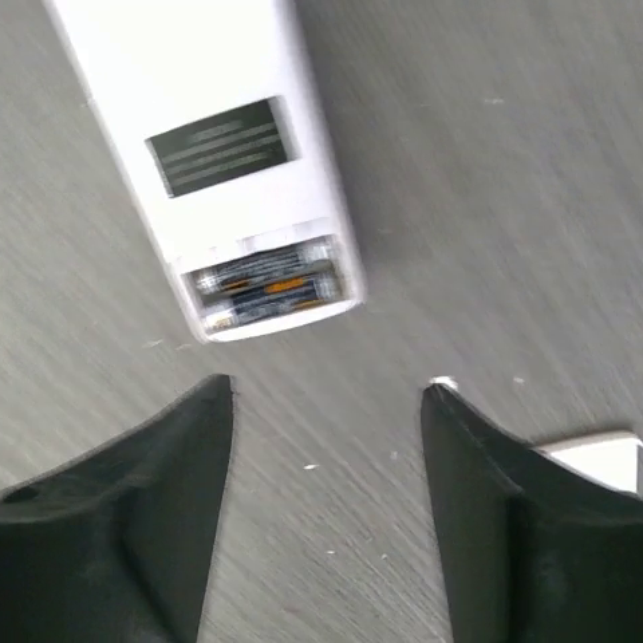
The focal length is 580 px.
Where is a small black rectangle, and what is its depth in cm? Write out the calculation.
Position in the image: (227, 146)
Edge pixels: (158, 167), (279, 129)
Apparent size = √((279 − 158)² + (167 − 129)²) = 127 px
True size ≈ 3.4 cm
Depth = focal length × true size / apparent size = 580 × 3.4 / 127 = 15.5 cm
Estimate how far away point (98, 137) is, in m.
0.167
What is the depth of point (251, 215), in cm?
16.2
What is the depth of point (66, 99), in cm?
16.2
